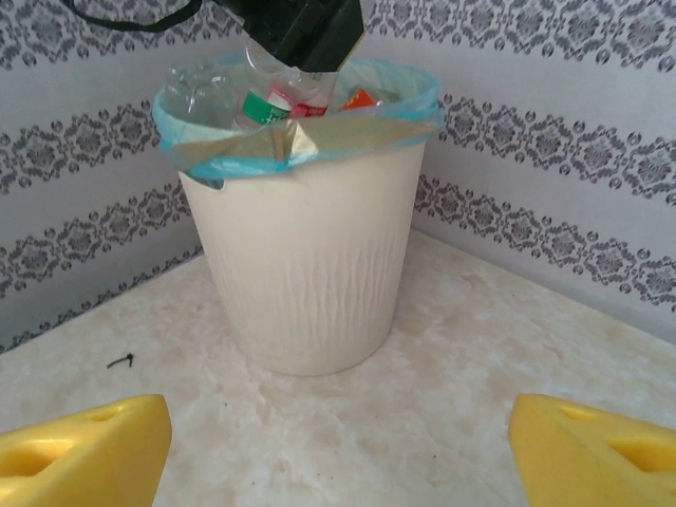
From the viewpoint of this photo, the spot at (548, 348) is 20 in away.
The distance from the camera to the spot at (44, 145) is 20 in.
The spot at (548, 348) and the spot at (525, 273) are 6 in apart.
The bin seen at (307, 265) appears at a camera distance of 15 in.
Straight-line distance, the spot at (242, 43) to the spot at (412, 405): 24 in.
